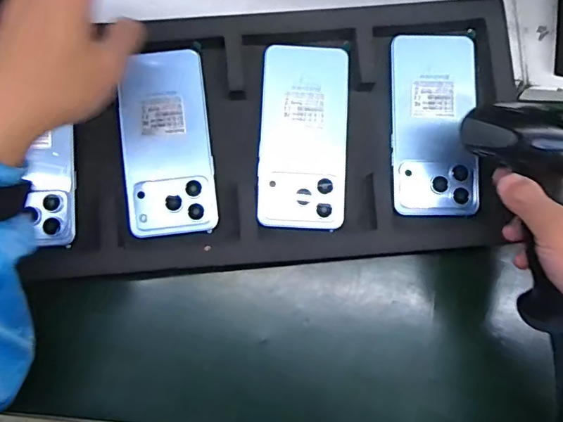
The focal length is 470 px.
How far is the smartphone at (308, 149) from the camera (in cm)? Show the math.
Opposite edges: (306, 46), (299, 228)
Real span across the line of sight ≈ 15.7 cm
Apparent span = √((306 - 299)² + (228 - 46)²) = 182 px
Depth = focal length · real span / apparent span = 470 · 15.7 / 182 = 40.5 cm
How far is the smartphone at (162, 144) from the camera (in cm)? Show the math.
Opposite edges: (157, 51), (174, 235)
Real span across the line of sight ≈ 15.7 cm
Apparent span = √((174 - 157)² + (235 - 51)²) = 185 px
Depth = focal length · real span / apparent span = 470 · 15.7 / 185 = 39.9 cm
